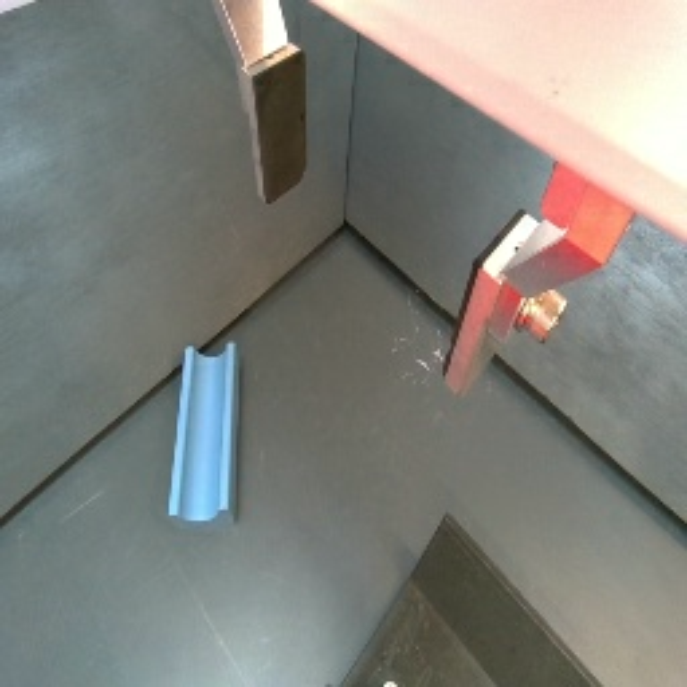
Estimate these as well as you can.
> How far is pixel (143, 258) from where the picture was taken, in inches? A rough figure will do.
Close to 12 in.
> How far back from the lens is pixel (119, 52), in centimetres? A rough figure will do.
About 30 cm from the camera.
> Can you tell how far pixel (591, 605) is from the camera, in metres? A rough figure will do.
That's 0.26 m.
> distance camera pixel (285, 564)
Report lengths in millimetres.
About 270 mm.
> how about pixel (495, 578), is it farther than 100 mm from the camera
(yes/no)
Yes.
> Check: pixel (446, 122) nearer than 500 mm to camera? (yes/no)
Yes.
